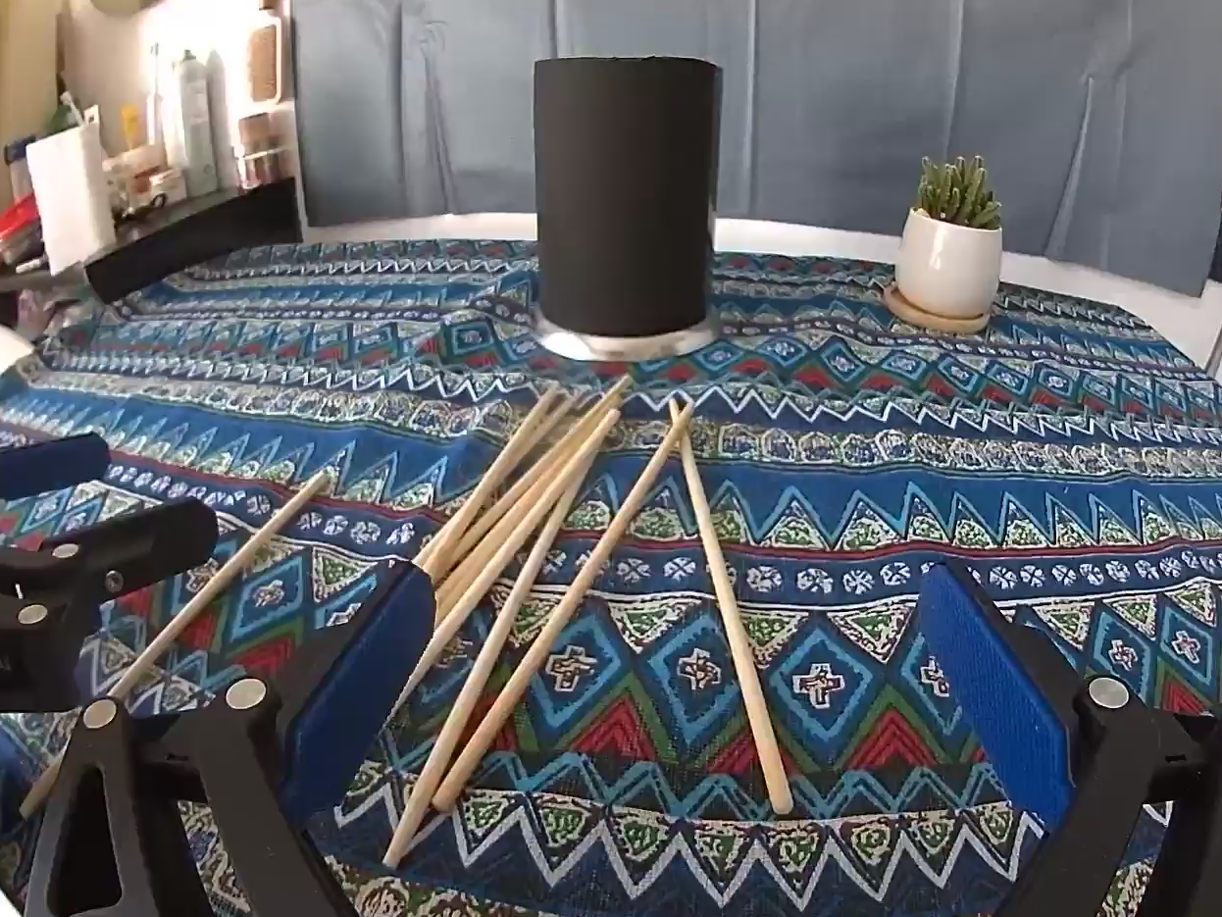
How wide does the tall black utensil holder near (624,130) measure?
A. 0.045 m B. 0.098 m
B
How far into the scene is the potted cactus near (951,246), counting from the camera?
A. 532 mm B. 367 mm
B
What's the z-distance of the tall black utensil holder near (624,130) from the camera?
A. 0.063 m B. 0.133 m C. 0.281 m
C
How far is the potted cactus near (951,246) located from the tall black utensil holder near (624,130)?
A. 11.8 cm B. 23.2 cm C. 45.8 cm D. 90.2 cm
B
